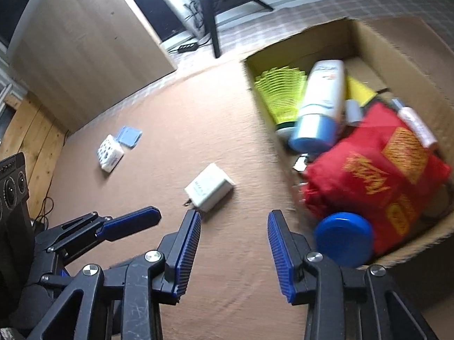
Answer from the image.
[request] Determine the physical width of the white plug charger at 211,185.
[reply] 51 millimetres
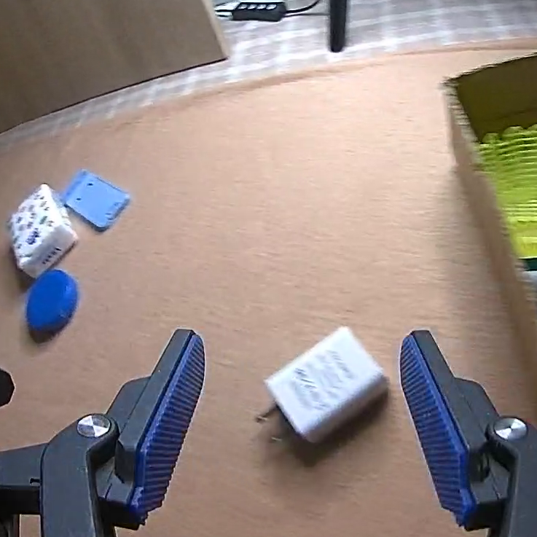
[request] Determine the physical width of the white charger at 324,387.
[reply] 48 millimetres
